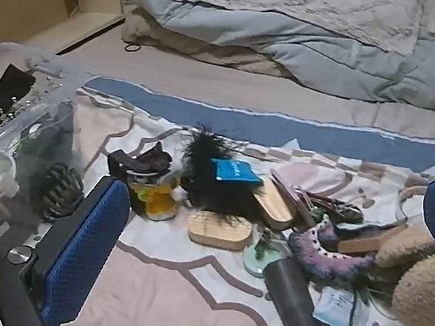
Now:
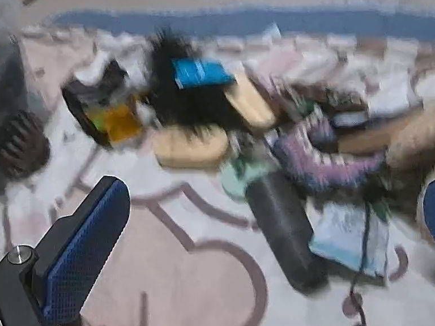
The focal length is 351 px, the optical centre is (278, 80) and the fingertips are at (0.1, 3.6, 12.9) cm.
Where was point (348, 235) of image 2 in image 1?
[340, 310]
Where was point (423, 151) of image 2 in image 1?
[402, 256]
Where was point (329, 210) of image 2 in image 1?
[327, 292]
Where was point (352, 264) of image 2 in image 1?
out of view
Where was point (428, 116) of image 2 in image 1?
[410, 230]
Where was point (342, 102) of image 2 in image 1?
[345, 210]
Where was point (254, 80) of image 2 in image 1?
[277, 184]
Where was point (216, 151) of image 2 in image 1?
[241, 236]
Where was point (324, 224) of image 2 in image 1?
[322, 301]
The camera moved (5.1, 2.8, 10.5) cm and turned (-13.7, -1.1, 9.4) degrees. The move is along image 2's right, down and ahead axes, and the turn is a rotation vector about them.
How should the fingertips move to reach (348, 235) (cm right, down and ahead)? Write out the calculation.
In image 1: (340, 310)
Lens distortion: too large to triangulate
Depth by eye ≈ 26.6 cm
Right of the camera ≈ 5.8 cm
Down from the camera ≈ 12.9 cm
From the fingertips = (right, down, depth) - fingertips = (5.8, 12.9, 26.6) - (0.1, 3.6, 12.9) = (5.7, 9.3, 13.7) cm
If I closed now, would that point be between the fingertips? no
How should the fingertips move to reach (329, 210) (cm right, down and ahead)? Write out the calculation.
In image 1: (327, 292)
Lens distortion: too large to triangulate
Depth by eye ≈ 28.5 cm
Right of the camera ≈ 4.4 cm
Down from the camera ≈ 11.2 cm
From the fingertips = (right, down, depth) - fingertips = (4.4, 11.2, 28.5) - (0.1, 3.6, 12.9) = (4.3, 7.6, 15.6) cm
If I closed now, would that point be between the fingertips? no
